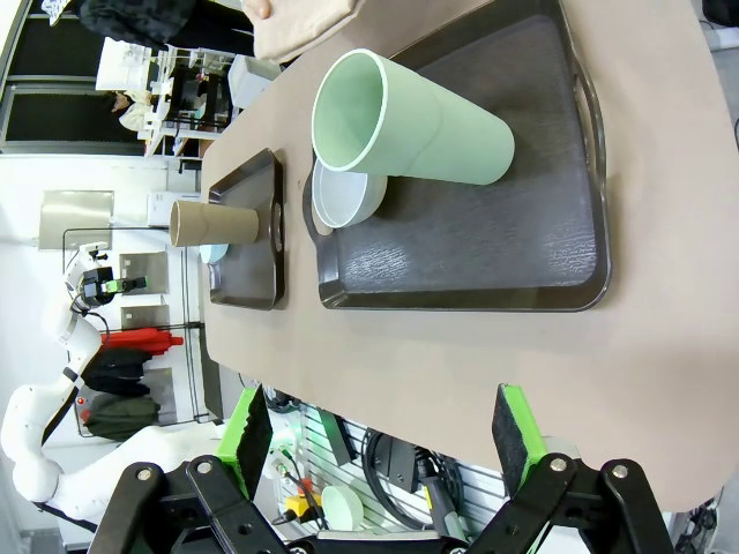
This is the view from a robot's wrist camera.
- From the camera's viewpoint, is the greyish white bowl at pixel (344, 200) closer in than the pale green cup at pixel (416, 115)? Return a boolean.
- false
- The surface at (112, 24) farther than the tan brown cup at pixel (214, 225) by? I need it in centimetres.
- 91.4 centimeters
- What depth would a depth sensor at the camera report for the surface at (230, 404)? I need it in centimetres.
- 369.5 centimeters
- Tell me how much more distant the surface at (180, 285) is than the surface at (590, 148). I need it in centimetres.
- 386.4 centimeters
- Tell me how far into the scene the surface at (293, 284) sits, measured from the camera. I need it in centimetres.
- 68.1 centimeters
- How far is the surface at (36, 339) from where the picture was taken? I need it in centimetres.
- 314.7 centimeters
